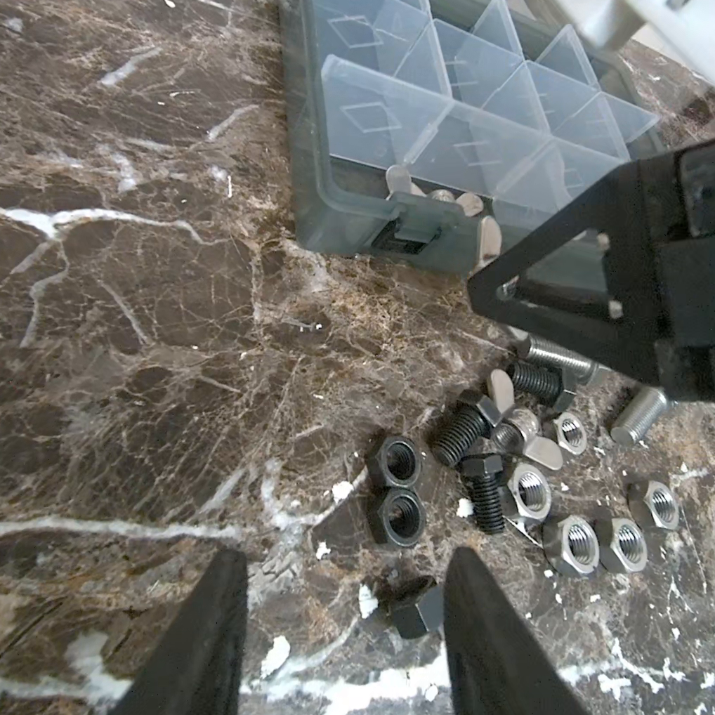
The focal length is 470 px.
In the gripper's own coordinates, how far up or down is the black nut near x=411, y=611 from its approach axis? Reply in plain English.
The TCP, moving up or down in the tool frame to center on the black nut near x=411, y=611, needs to go 3.2 inches down.
Left of the end effector or right of it, where's the black nut near x=411, y=611? Reply in plain English.
Relative to the end effector, the black nut near x=411, y=611 falls on the right.
how far ahead of the gripper tips is the black nut near x=411, y=611 along its axis
Reply in plain English.
The axial distance from the jaws to the black nut near x=411, y=611 is 1.8 inches.
